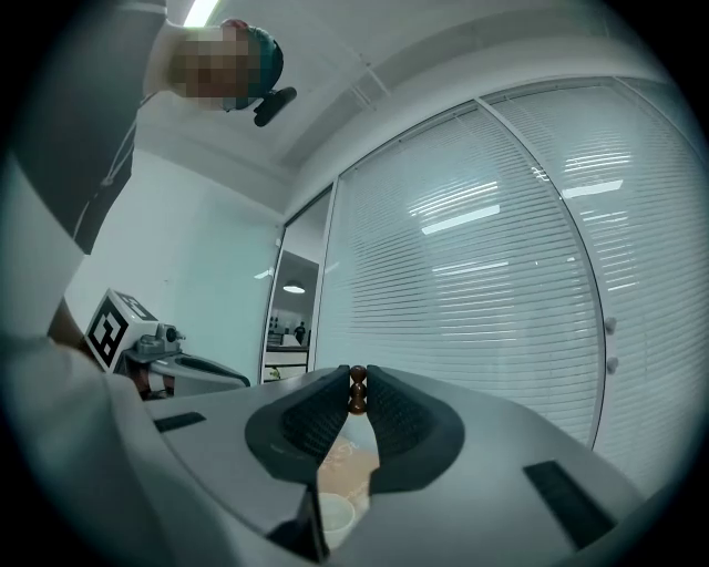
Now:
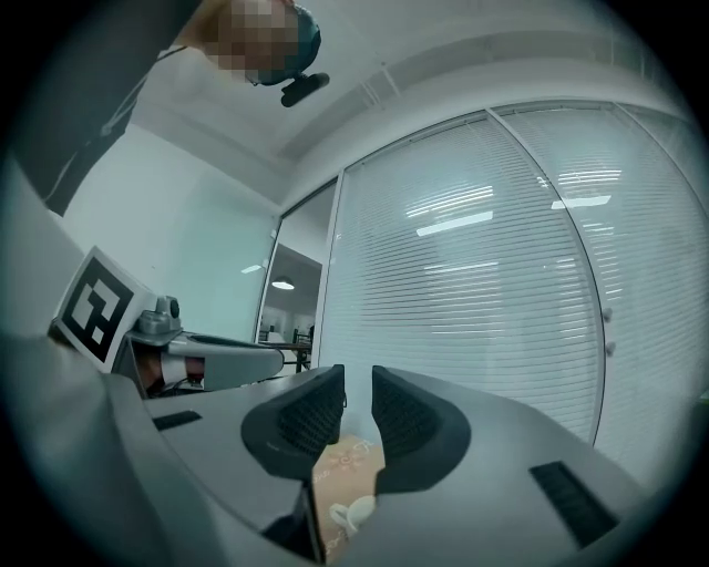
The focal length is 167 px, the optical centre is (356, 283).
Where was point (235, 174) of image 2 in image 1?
[238, 187]
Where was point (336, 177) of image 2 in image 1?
[331, 184]
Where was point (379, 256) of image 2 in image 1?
[371, 263]
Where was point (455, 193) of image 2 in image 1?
[445, 191]
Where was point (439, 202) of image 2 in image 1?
[429, 202]
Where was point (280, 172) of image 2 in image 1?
[283, 181]
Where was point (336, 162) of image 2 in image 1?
[332, 168]
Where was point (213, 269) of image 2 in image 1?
[223, 280]
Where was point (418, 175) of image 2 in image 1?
[408, 176]
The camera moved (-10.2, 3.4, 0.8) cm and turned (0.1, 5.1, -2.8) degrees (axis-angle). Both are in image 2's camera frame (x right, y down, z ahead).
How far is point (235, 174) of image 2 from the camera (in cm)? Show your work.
Match in image 1: (238, 187)
Lens distortion: too large to triangulate
Depth ≈ 146.3 cm
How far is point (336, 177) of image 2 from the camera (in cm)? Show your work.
Match in image 1: (331, 184)
Lens distortion: too large to triangulate
Depth ≈ 125.7 cm
